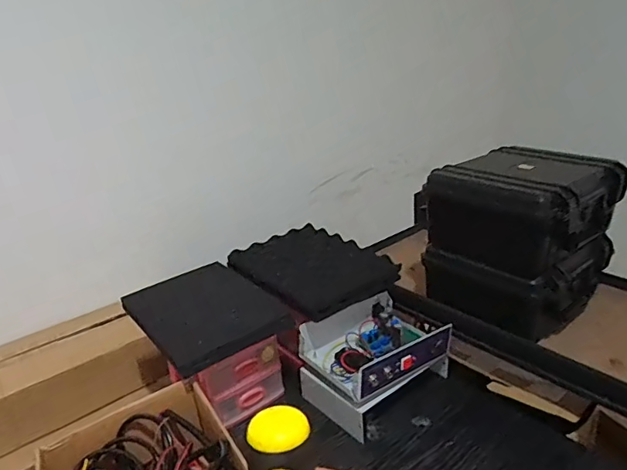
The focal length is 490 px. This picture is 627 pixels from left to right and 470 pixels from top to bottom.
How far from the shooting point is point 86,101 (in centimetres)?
93.2

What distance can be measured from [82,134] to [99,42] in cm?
19.1

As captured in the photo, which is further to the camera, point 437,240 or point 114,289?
point 114,289

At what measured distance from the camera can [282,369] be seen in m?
0.852

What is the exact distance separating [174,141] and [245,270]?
1.207 ft

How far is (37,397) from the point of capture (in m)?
0.907

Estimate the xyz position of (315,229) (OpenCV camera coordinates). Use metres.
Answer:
(0.003, -0.012, 0.998)

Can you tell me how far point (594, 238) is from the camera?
2.484 ft

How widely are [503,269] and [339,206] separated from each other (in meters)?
0.778

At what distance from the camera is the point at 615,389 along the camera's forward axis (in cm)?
66.0

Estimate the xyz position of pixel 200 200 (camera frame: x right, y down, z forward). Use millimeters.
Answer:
(-254, -77, 1102)

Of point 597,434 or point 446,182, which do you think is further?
point 597,434

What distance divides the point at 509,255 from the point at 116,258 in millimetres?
755

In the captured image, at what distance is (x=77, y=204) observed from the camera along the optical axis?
0.961 metres

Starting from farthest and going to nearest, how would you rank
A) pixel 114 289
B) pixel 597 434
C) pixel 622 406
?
pixel 114 289 > pixel 597 434 > pixel 622 406

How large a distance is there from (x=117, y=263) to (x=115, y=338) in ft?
0.500

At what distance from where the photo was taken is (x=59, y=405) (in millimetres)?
930

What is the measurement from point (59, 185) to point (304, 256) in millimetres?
488

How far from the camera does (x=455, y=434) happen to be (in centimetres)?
79.8

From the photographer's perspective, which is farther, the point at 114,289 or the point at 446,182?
the point at 114,289

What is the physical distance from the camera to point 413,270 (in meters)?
1.018

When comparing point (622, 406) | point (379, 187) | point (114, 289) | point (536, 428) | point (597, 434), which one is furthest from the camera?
point (379, 187)

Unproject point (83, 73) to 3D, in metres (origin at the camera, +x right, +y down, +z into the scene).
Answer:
(-0.433, -0.305, 0.923)
